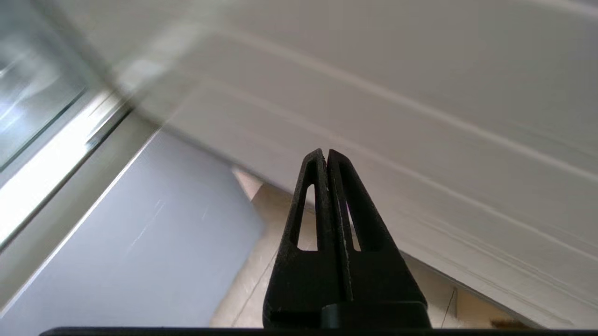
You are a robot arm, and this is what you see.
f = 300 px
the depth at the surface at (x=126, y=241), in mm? Roughly 487 mm from the viewpoint.
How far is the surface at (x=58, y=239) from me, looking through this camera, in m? Estimated at 0.384 m.
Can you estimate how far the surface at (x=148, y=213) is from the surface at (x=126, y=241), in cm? Just about 5.4 cm.
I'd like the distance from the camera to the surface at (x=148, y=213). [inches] Close to 20.1 in.
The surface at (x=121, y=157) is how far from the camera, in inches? I'd say 17.0 in.
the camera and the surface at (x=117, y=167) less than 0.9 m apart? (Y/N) Y
